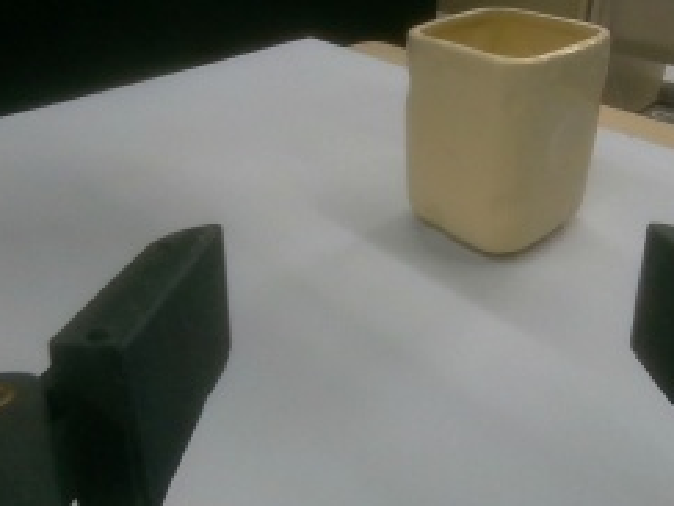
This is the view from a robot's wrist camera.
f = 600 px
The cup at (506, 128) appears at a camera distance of 28.3 centimetres.
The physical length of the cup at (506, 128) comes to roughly 14.3 centimetres.
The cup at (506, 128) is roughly 9.9 centimetres across.
